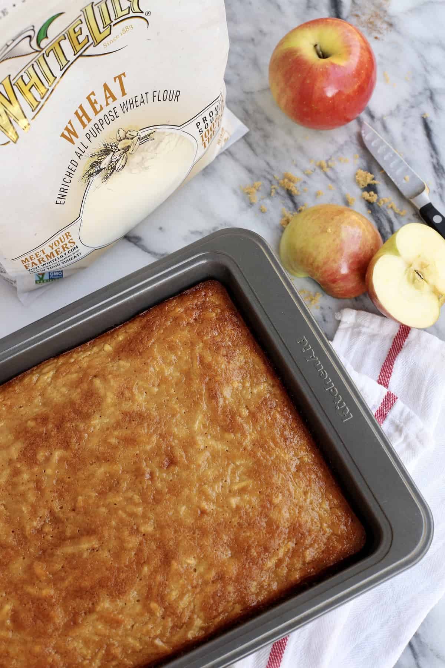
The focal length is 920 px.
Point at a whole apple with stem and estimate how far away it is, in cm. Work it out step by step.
Position in the image: (322, 73)
Edges: (302, 125), (345, 20)
Size in pixels = sqrt((345 - 302)**2 + (125 - 20)**2) = 113 px
Real size ~ 8.0 cm
Distance = focal length * real size / size in pixels = 920 * 8.0 / 113 = 65.1 cm
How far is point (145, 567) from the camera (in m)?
0.54
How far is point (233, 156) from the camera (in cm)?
68.3
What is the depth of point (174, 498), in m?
0.55
